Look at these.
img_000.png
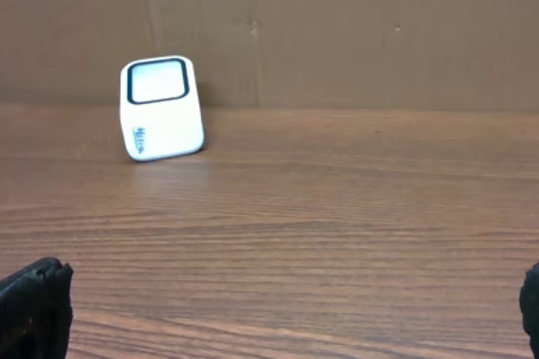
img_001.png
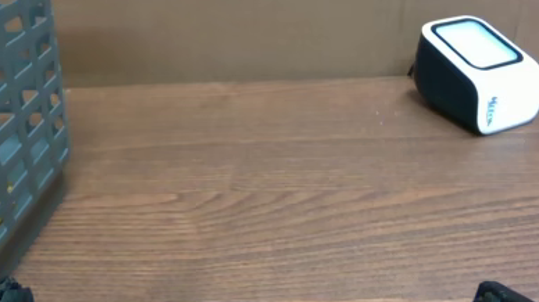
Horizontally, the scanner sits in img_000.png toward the left.
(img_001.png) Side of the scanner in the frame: right.
